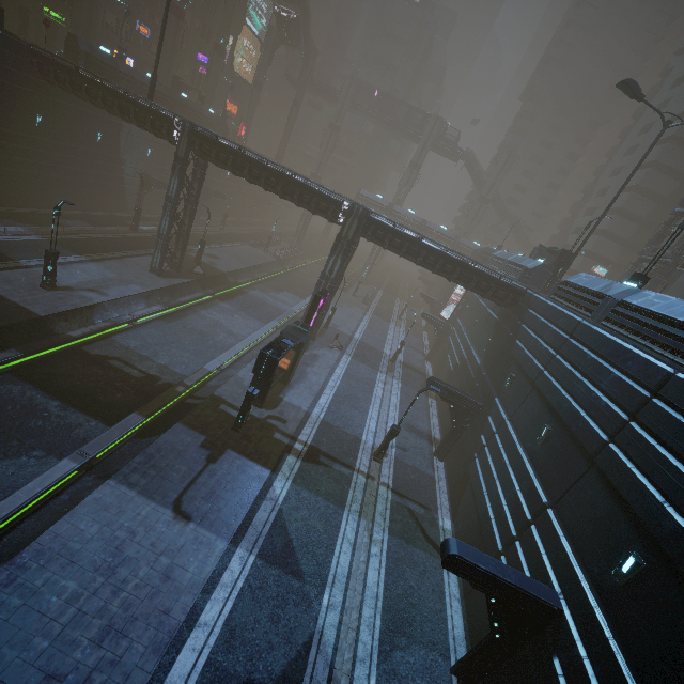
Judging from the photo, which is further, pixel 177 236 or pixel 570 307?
pixel 177 236

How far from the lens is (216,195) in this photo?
50.1 metres

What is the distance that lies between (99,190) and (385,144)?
61.7 m

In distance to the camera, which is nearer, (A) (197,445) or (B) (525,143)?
(A) (197,445)

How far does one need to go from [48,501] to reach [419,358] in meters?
33.5

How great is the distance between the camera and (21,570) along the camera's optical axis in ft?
30.9

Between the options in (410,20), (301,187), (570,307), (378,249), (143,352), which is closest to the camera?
(570,307)

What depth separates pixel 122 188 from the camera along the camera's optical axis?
37500 mm

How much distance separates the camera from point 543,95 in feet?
221

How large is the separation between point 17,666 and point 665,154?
66.2 m

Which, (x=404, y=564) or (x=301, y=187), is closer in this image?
(x=404, y=564)

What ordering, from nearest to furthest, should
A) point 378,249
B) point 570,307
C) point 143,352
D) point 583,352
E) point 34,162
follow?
point 583,352, point 570,307, point 143,352, point 34,162, point 378,249

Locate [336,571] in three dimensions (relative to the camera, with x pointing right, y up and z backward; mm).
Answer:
(-227, -8845, -13195)

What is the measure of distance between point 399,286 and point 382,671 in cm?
6904

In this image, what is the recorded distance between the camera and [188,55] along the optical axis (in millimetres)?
50531

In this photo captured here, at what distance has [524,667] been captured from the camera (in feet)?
33.2

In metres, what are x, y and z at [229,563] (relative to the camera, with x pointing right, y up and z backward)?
(-3.89, -7.66, -11.81)

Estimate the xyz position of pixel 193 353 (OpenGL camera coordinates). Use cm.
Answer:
(-1016, -77, -2347)

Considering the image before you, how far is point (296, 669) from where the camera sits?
33.1ft

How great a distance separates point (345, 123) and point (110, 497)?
262 ft

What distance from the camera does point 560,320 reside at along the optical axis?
17406 millimetres

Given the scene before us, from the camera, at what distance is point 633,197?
145 feet

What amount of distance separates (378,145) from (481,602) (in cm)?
8158
